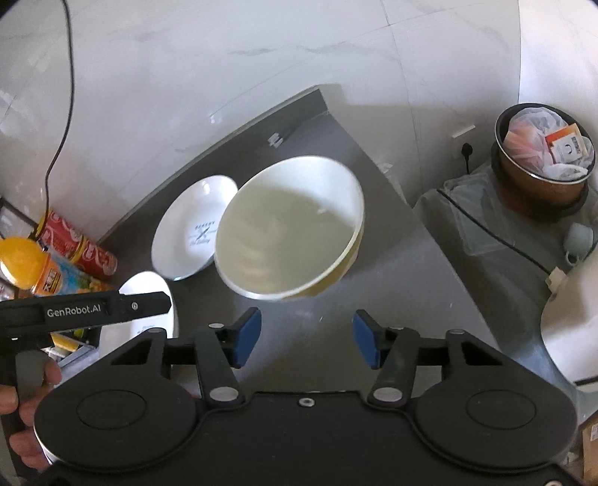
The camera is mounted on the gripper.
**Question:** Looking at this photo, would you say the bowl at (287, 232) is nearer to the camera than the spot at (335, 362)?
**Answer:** no

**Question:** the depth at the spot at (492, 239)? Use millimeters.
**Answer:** 455

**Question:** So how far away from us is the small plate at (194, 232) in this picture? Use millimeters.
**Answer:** 416

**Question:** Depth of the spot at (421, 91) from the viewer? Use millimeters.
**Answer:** 475

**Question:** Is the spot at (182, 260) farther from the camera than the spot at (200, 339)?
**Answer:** yes

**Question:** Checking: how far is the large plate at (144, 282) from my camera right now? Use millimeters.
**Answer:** 373

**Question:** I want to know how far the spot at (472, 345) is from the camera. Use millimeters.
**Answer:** 74

